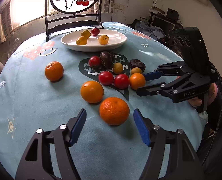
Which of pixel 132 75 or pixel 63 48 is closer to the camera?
pixel 132 75

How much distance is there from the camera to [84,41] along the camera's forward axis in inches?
9.46

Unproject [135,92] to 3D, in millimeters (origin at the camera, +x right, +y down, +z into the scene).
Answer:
(51, 4, 179)

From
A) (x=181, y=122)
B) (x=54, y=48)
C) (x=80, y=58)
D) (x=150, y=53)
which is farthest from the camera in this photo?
(x=150, y=53)

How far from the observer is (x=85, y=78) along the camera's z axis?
0.612 feet

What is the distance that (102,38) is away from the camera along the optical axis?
0.259 metres

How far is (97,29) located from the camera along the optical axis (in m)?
0.332

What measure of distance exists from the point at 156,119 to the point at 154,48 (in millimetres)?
350

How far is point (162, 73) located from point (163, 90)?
0.069 m

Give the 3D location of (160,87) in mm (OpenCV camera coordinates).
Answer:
(81, -4, 130)

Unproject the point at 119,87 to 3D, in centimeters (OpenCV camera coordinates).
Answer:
(1.6, -0.4, 17.4)

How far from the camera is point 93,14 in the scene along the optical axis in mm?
397

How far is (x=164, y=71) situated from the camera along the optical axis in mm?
169

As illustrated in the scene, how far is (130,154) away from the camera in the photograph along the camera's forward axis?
0.102 metres

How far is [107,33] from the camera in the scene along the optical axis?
36.5 centimetres

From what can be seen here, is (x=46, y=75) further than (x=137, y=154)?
Yes

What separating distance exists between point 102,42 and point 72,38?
0.153 meters

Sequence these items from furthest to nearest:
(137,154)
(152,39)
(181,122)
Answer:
(152,39) > (181,122) > (137,154)

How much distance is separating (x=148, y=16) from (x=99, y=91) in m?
1.859

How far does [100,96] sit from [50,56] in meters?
0.228

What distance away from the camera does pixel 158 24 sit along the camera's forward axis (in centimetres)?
104.9

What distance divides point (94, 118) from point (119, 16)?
57.92 inches

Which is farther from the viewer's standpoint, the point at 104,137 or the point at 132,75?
the point at 132,75
